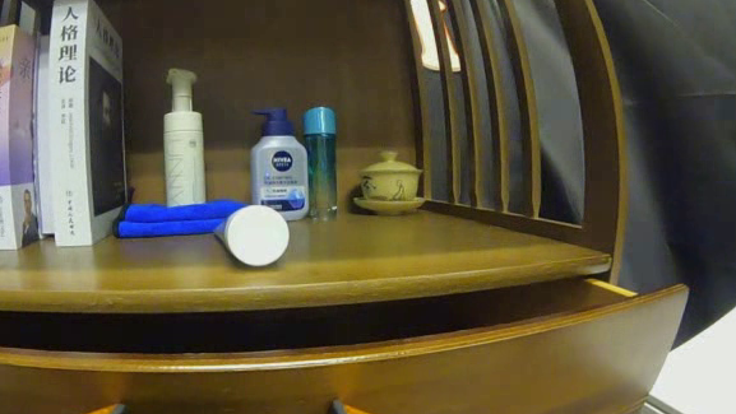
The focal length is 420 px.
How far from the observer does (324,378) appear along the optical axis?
5.31 inches

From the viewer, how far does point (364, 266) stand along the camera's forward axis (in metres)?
0.251

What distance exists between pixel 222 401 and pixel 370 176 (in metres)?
0.392

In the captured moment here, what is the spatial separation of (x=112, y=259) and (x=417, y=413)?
0.733 feet

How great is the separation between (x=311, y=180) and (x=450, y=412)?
13.82 inches

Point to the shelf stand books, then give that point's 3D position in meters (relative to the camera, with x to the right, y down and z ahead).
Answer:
(55, 138), at (-0.247, -0.074, 0.268)

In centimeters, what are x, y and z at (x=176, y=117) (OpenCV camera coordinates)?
(-19.3, -11.2, 39.6)

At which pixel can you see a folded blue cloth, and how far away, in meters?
(174, 214), 0.343 meters

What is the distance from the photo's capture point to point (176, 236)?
339mm

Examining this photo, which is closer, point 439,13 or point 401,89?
point 439,13

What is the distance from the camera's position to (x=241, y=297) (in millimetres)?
192

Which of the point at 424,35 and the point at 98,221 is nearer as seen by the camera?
the point at 98,221

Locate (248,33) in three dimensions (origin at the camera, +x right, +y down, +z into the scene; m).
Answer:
(-0.144, -0.277, 0.513)

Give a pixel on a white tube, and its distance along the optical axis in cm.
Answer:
[254,235], 22.9 cm

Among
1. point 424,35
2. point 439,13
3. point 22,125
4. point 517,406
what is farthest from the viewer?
point 424,35

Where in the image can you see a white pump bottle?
(184, 140)

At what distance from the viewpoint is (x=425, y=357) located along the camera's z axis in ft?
0.483

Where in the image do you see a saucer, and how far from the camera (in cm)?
(390,209), 49.2 cm

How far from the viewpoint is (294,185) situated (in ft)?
1.436

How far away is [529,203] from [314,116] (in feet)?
0.814

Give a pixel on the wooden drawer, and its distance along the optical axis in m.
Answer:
(237,384), 0.125 m

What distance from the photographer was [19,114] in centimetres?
26.2

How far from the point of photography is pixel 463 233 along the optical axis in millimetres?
384
